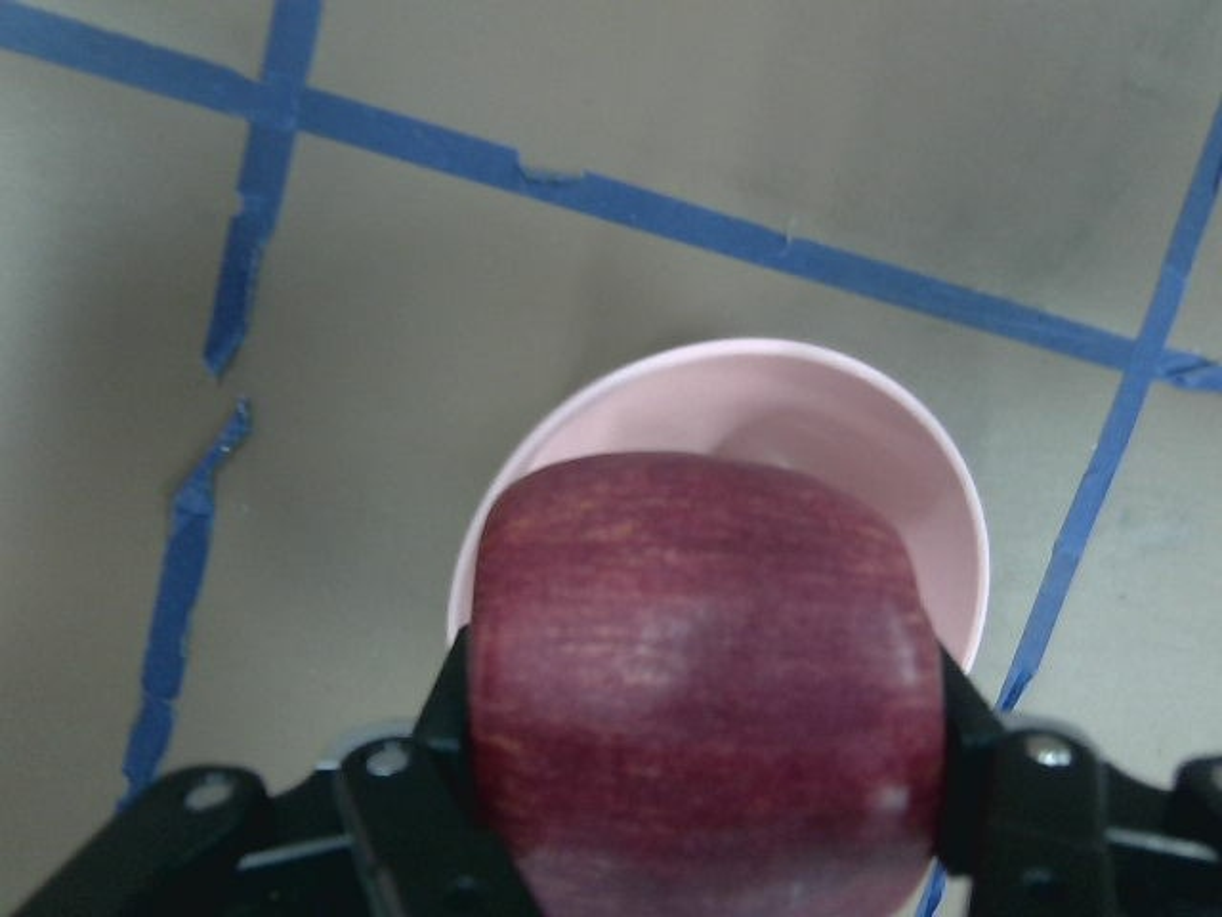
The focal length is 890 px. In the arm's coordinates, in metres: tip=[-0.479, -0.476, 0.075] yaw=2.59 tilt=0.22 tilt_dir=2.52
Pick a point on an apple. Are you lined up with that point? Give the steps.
Apple: at (707, 688)
Going straight down, the gripper lands at: (690, 672)
Gap right in the image ≈ -0.008 m
Gap up in the image ≈ 0.016 m
Image right, in the arm's axes = (cos(yaw), sin(yaw)) = (cos(2.59), sin(2.59)) = (-0.852, 0.524)
Image up, in the arm's axes = (-sin(yaw), cos(yaw)) = (-0.524, -0.852)
Move = gap right × image right + gap up × image up = -0.008 × (-0.852, 0.524) + 0.016 × (-0.524, -0.852) = (-0.002, -0.018) m
New position = tip + move = (-0.479, -0.476) + (-0.002, -0.018) = (-0.481, -0.494) m
Length of the move = √((-0.002)² + (-0.018)²) = 0.018 m
Lined up (within 0.02 m)? 0.018 < 0.02, so yes
